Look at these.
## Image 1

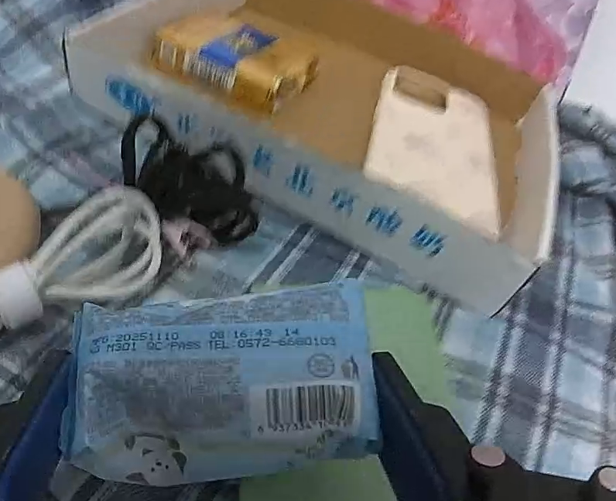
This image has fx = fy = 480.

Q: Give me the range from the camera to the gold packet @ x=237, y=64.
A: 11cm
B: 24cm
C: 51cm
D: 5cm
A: B
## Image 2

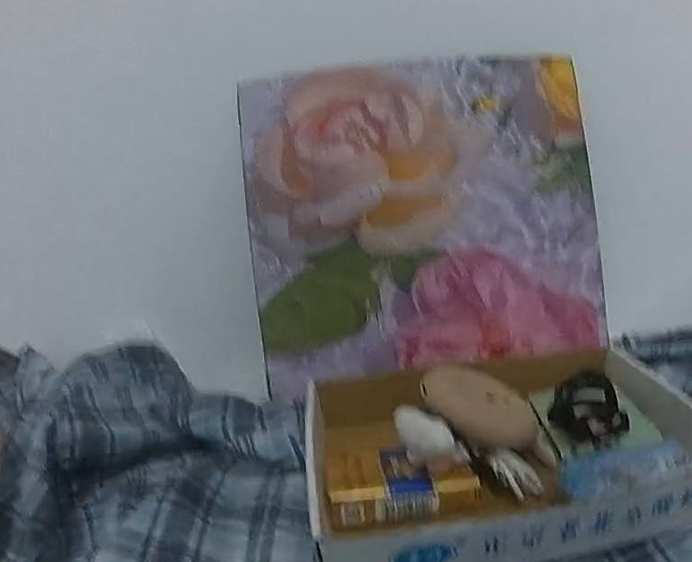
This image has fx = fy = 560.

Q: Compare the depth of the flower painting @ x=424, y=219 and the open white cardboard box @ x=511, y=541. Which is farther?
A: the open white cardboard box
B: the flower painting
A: B
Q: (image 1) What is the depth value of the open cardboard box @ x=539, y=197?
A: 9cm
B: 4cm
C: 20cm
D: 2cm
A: C
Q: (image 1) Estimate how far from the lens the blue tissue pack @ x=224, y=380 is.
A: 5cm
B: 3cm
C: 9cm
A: C
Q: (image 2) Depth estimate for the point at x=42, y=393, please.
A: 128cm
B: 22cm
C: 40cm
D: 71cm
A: C
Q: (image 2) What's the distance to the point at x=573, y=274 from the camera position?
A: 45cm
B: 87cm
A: A
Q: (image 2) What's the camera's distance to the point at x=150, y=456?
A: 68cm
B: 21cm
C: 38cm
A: C
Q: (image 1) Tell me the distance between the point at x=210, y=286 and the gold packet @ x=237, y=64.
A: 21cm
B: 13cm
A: B
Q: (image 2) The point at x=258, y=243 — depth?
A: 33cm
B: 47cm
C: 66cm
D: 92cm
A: B
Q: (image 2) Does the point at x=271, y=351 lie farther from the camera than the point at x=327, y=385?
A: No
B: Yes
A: B
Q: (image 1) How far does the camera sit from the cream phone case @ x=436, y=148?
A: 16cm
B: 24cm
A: B
